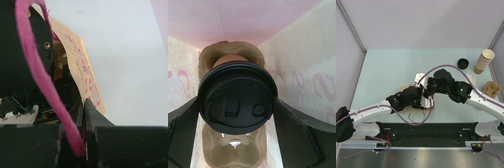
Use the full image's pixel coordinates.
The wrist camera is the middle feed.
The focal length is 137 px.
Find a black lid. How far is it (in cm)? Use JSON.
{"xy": [230, 87], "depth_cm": 12.5}
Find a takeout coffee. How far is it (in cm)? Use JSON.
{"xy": [237, 105], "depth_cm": 13.5}
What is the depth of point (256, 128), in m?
0.149
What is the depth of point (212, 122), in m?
0.135
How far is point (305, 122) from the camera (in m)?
0.081
